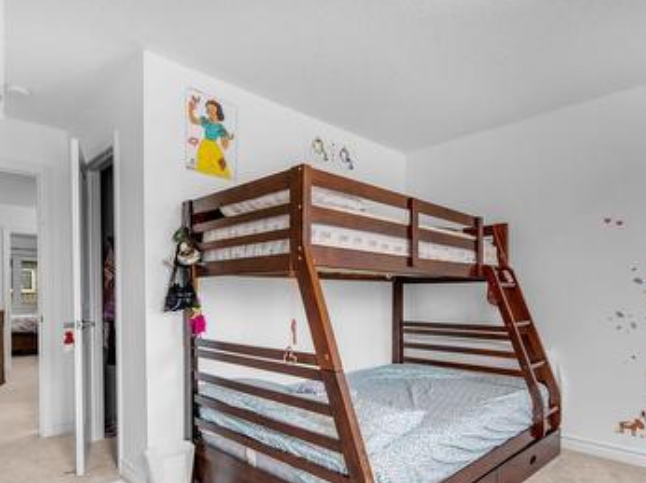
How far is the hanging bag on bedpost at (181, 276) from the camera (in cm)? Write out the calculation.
Edge pixels: (185, 241), (173, 312)
True span ≈ 40.6 cm
Span in pixels = √((185 − 173)² + (312 − 241)²) = 72 px
Focal length ≈ 440 px
Distance = focal length × true span / span in pixels = 440 × 40.6 / 72 = 248.1 cm
